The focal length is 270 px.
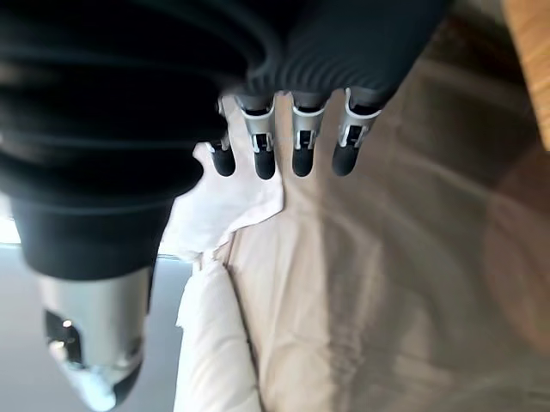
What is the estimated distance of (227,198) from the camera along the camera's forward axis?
0.594 meters

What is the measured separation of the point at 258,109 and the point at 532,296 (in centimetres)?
53.8

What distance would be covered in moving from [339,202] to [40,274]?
35.8cm

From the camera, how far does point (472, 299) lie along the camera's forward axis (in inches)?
15.04

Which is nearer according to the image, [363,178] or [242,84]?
[242,84]

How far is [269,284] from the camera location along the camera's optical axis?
46.8cm

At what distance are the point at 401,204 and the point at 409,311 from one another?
0.475 ft

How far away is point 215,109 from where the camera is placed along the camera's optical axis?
0.064 m

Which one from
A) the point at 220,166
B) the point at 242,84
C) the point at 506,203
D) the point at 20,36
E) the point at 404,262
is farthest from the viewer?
the point at 506,203

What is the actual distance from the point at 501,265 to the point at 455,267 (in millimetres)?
90

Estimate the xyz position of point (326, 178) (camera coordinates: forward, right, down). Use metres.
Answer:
(0.388, 0.093, -0.059)

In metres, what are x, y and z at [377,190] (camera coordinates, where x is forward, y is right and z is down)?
(0.386, 0.165, -0.041)

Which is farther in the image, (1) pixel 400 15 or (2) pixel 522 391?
(2) pixel 522 391

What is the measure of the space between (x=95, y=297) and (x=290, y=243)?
1.172ft

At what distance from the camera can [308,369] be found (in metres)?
0.351

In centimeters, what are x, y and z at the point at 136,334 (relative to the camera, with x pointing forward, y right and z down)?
(7.0, -3.3, 3.0)

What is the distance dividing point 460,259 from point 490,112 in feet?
0.881

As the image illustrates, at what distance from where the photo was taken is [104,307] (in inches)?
2.44

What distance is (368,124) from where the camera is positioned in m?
0.128

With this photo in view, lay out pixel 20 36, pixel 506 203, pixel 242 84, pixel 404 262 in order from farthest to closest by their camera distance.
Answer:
pixel 506 203 > pixel 404 262 > pixel 242 84 > pixel 20 36

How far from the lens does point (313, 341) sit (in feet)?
1.154

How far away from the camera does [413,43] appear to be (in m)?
0.069

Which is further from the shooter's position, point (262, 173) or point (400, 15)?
point (262, 173)
